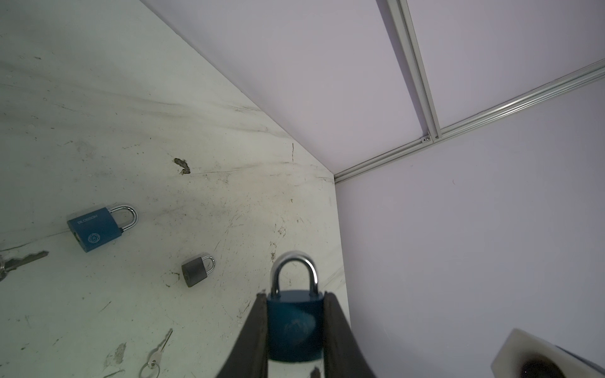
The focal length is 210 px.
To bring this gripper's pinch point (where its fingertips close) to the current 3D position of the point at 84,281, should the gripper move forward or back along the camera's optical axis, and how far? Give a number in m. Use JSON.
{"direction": "forward", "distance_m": 0.140}

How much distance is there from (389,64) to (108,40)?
1.882 feet

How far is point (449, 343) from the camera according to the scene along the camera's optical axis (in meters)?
0.556

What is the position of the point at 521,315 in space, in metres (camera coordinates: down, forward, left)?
(0.283, 0.496, -0.525)

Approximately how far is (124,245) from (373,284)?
69.5 cm

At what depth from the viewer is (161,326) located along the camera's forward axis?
0.276 metres

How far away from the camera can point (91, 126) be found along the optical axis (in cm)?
28.3

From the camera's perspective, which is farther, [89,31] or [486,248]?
[486,248]

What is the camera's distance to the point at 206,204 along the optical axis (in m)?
0.383

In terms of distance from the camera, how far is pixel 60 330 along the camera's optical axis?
21.1cm

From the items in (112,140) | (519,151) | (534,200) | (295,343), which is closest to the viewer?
(295,343)

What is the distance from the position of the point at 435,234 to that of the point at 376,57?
0.511 metres

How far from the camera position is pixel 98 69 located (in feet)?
1.019

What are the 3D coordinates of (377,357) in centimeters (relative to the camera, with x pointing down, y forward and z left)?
(48.5, 64.2, -24.2)

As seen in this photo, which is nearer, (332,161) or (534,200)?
(534,200)

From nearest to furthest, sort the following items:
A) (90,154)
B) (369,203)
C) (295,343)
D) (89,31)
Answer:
(295,343), (90,154), (89,31), (369,203)

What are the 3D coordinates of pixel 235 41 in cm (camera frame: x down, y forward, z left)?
(-31.4, 49.2, 14.3)

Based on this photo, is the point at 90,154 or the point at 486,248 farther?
the point at 486,248

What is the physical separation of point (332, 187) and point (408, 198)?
10.81 inches

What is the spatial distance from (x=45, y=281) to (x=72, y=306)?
3.5 centimetres

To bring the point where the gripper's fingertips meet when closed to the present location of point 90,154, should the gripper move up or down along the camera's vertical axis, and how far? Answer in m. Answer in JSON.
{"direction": "up", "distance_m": 0.089}

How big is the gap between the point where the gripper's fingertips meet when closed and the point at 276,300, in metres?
0.011

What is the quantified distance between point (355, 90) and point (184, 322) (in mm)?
616

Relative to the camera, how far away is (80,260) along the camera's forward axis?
237mm

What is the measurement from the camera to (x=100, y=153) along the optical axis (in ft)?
0.925

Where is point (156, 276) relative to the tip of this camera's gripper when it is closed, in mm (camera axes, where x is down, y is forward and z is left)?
(64, 194, 190)

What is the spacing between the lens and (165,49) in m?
0.414
